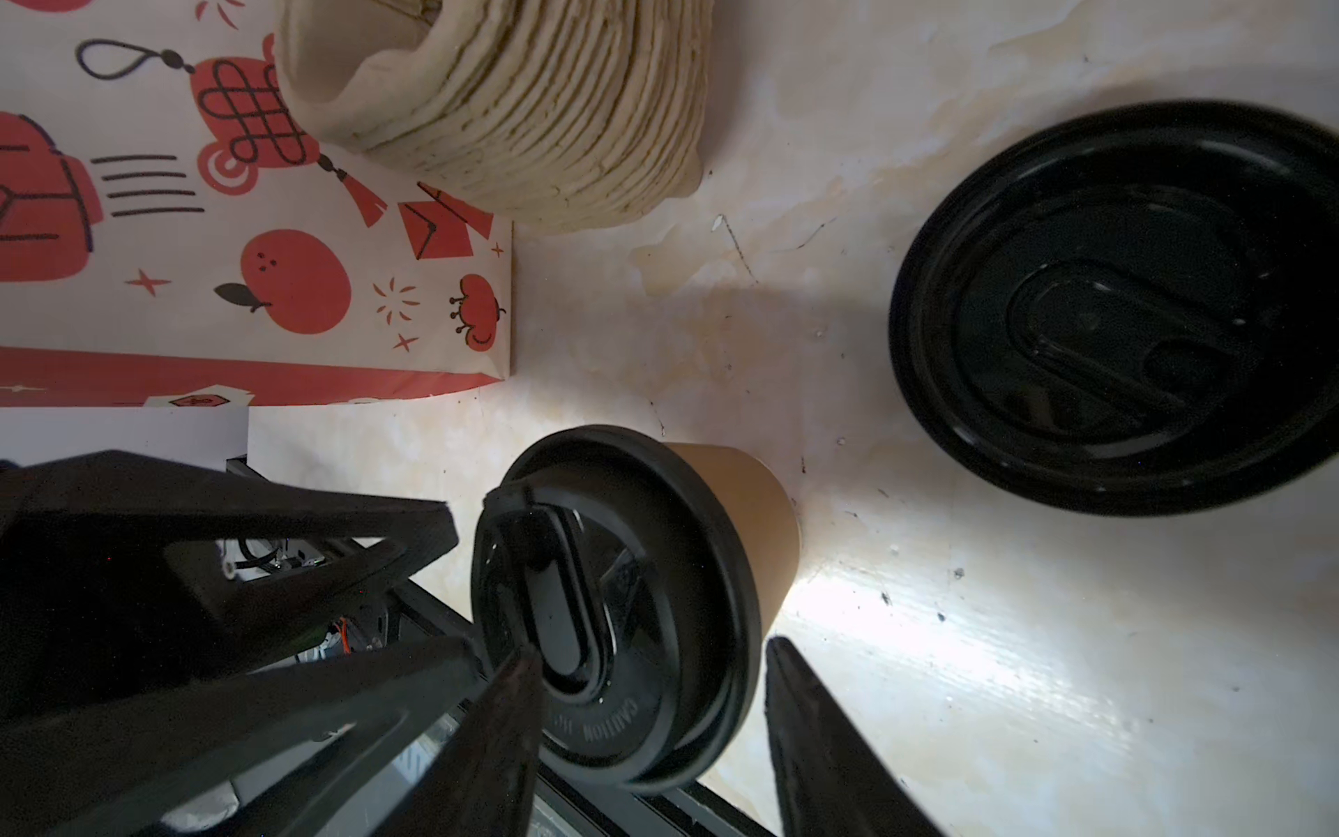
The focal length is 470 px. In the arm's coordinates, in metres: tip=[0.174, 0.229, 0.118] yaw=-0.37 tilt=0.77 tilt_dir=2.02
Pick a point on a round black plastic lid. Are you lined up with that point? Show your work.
Round black plastic lid: pixel (615, 600)
Spot straight below the gripper: (672, 658)
Offset right in the picture ~ -0.015 m
Offset up in the picture ~ 0.008 m
Picture right, in the arm's axes = (cos(yaw), sin(yaw)) = (cos(-0.37), sin(-0.37)) = (0.932, -0.362)
Picture up, in the arm's axes = (-sin(yaw), cos(yaw)) = (0.362, 0.932)
Move = offset right * picture right + offset up * picture up = -0.015 * (0.932, -0.362) + 0.008 * (0.362, 0.932) = (-0.011, 0.013) m
Goal = tip + move = (0.174, 0.229) + (-0.011, 0.013) = (0.163, 0.242) m
Length of the move = sqrt((-0.011)**2 + 0.013**2) = 0.017 m
Lined up (within 0.02 m)? 0.017 < 0.02, so yes
